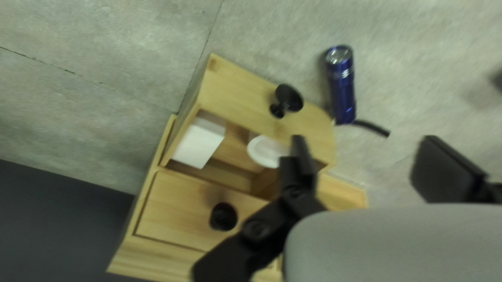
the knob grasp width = 2.7cm.
